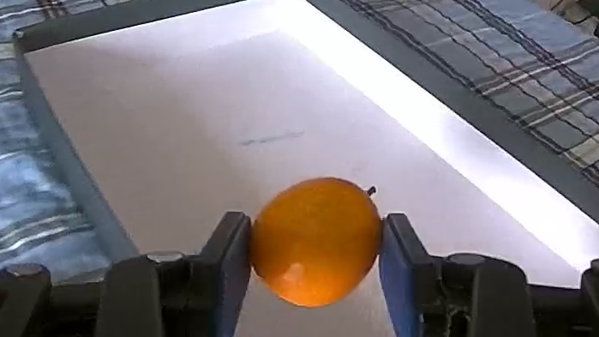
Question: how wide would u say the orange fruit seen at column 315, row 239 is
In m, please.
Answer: 0.031 metres

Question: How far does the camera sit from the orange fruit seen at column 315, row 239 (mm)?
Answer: 140 millimetres

